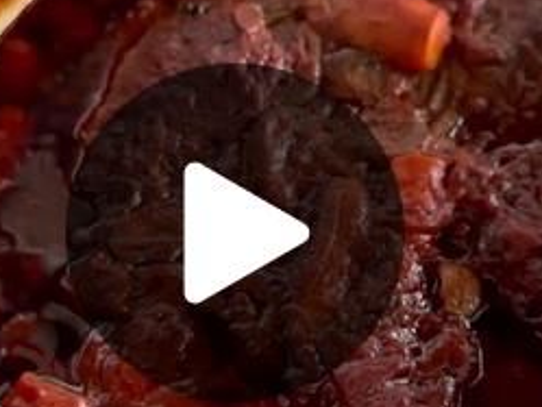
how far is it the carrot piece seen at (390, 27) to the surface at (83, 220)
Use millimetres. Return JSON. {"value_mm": 145}
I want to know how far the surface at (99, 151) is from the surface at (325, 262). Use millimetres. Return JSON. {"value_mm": 103}
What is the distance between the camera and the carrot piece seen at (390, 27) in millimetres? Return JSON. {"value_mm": 852}
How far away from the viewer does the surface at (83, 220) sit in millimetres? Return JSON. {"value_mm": 801}
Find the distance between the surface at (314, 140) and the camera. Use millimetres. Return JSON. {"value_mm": 803}
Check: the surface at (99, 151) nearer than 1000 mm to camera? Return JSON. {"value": true}
